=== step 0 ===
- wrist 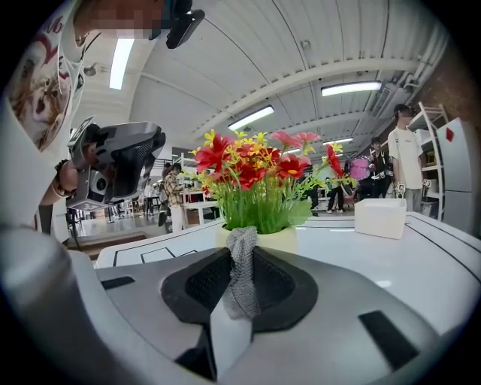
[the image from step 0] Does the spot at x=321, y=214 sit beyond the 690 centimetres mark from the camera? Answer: no
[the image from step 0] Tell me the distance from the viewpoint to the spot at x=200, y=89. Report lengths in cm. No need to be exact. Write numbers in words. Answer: one hundred sixty-nine centimetres
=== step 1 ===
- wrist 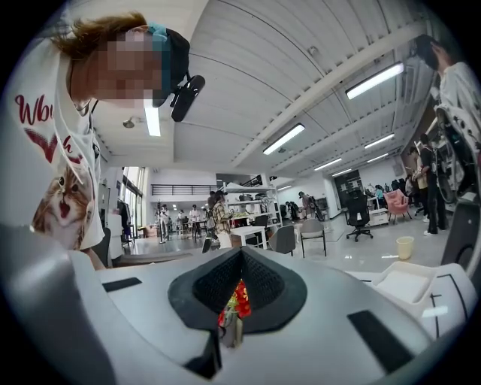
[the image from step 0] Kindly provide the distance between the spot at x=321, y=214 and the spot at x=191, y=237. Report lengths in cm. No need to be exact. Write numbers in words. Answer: three hundred seventy-five centimetres
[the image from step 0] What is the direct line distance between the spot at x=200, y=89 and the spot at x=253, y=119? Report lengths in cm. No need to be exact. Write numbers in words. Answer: one hundred thirty centimetres
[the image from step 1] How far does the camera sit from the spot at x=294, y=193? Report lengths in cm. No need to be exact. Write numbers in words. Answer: four hundred eighty-nine centimetres
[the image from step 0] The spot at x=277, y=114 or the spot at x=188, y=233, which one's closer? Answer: the spot at x=188, y=233
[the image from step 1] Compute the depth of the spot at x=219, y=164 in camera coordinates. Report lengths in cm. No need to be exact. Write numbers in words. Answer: three hundred ninety-two centimetres
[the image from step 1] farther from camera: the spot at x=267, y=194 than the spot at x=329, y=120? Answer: yes
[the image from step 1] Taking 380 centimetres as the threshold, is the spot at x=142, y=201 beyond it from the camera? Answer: yes
